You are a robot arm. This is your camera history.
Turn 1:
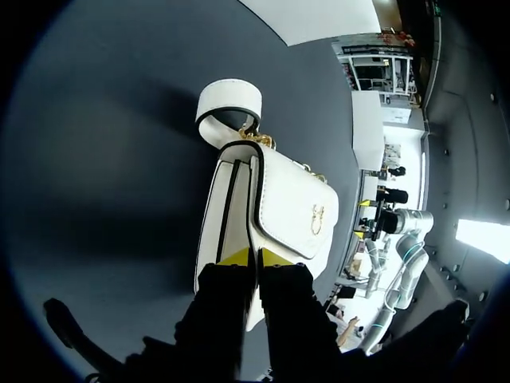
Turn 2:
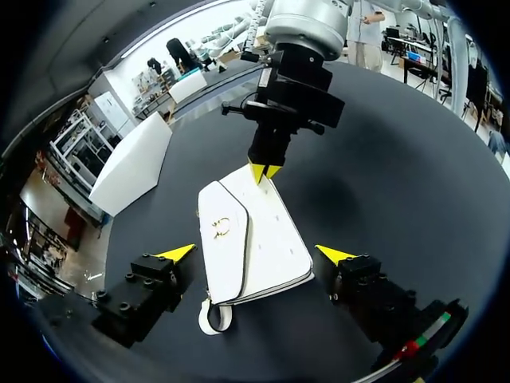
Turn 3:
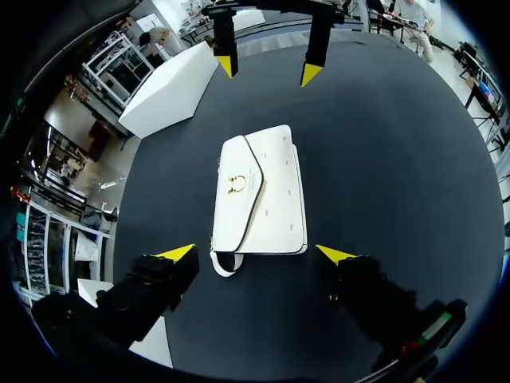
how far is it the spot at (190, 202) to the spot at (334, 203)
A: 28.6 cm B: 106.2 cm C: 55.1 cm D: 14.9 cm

A

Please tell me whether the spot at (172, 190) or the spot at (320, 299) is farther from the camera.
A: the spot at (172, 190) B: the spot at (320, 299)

A

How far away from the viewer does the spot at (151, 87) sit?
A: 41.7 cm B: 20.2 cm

A

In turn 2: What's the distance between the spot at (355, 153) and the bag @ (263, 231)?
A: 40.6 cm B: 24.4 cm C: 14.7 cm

B

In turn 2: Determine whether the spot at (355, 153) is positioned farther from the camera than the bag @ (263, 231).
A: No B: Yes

B

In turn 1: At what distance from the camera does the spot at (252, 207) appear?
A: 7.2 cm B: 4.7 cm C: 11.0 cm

C

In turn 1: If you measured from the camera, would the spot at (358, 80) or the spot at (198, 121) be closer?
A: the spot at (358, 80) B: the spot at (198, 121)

B

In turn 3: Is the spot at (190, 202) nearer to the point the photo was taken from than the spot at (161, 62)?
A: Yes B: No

A

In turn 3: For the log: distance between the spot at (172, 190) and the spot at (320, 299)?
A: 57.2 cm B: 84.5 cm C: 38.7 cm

C

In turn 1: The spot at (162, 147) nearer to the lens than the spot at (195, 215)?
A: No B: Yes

B

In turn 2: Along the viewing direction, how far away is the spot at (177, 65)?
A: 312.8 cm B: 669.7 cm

A

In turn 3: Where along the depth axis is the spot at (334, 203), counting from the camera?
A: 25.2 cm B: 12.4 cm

A

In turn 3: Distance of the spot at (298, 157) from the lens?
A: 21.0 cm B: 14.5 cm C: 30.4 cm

C

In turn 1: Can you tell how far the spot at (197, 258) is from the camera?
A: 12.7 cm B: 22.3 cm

A

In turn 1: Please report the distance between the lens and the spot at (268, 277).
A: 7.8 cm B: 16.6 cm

A

